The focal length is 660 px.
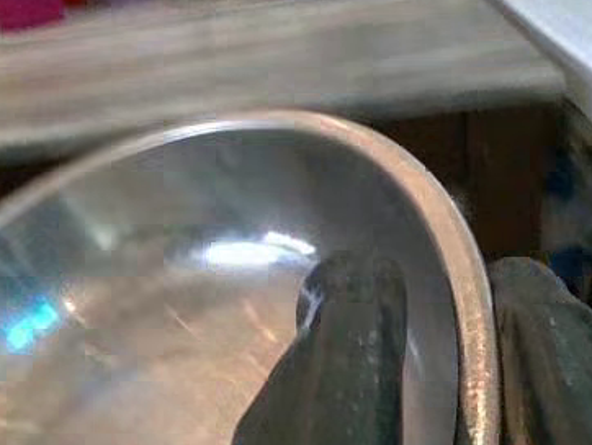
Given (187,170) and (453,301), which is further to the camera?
(187,170)

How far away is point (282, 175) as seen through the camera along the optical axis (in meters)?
0.164

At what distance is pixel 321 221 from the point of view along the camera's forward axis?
16.1 centimetres

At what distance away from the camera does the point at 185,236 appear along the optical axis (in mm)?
189

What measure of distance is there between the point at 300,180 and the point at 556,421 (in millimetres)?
105

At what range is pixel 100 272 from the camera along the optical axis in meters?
0.195

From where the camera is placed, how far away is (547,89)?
1.442 feet

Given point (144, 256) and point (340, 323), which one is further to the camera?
point (144, 256)

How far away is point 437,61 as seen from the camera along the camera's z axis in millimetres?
494

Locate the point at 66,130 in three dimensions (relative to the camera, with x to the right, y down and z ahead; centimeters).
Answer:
(-15.1, -6.1, 46.3)

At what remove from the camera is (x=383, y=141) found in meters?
0.135

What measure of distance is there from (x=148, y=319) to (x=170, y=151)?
0.046 metres

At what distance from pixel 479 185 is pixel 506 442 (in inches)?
17.32

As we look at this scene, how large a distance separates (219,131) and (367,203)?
48 mm

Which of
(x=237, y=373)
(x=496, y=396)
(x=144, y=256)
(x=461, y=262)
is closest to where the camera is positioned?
(x=496, y=396)

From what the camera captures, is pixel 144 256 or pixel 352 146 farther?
pixel 144 256

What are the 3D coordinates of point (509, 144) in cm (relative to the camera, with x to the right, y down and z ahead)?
(15.5, -5.7, 46.8)

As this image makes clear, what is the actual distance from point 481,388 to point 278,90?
417 mm

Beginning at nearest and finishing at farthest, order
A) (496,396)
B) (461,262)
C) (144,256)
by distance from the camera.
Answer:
1. (496,396)
2. (461,262)
3. (144,256)

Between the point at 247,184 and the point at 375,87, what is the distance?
0.306 m

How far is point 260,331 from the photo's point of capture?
0.549ft

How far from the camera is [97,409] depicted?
0.574ft

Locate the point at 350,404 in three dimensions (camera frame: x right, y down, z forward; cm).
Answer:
(0.5, 1.8, 6.5)
